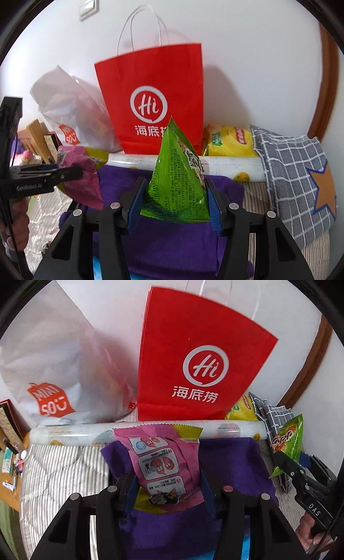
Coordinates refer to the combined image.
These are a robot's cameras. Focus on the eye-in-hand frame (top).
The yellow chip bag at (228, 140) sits 320 mm from the camera.
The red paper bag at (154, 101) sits 251 mm from the camera.
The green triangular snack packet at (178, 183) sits 94 mm from the camera.
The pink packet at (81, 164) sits 166 mm from the camera.
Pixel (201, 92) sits 215 mm from the camera.
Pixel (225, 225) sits 61 mm from the camera.
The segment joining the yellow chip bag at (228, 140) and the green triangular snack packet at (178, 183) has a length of 267 mm.
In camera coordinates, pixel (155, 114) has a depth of 270 mm.
